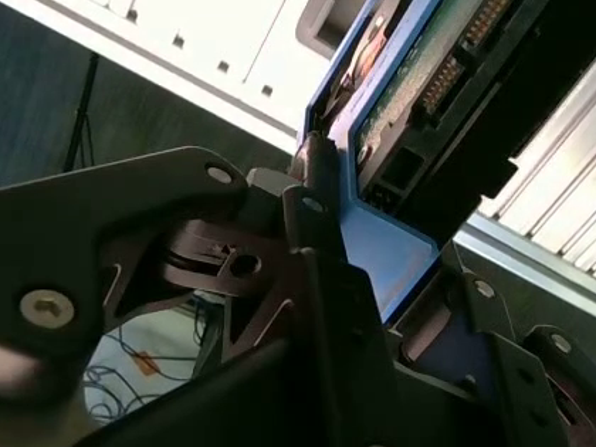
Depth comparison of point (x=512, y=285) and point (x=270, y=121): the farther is point (x=512, y=285).
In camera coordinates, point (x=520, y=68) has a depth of 11.4 centimeters.
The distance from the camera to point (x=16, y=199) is 8.3 centimeters.
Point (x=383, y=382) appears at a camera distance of 7.8 centimeters.
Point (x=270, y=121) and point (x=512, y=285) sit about 121.1 centimeters from each other.
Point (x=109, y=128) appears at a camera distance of 134.8 centimeters.
